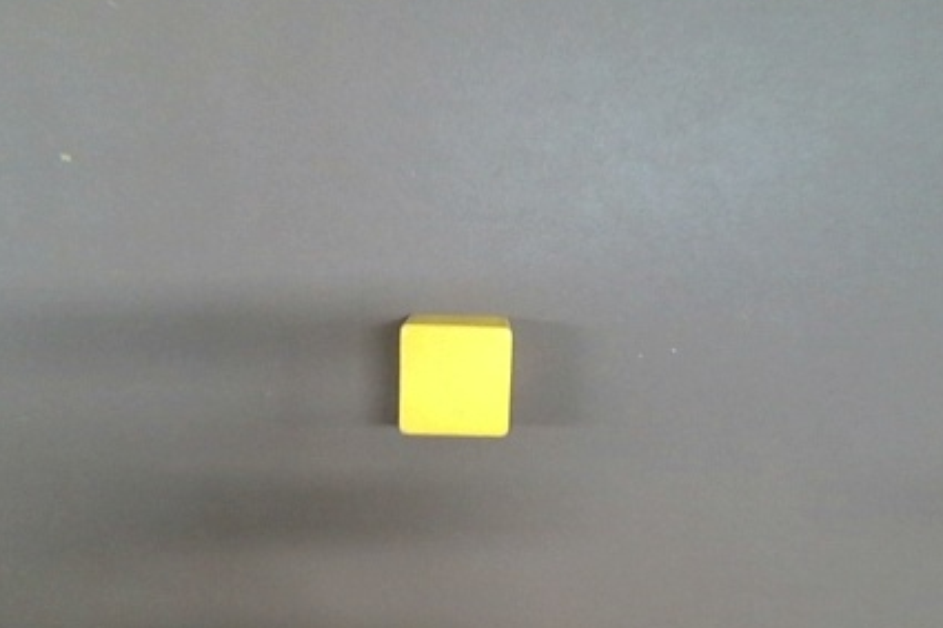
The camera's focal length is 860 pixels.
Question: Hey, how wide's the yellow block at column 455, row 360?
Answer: About 5.1 centimeters.

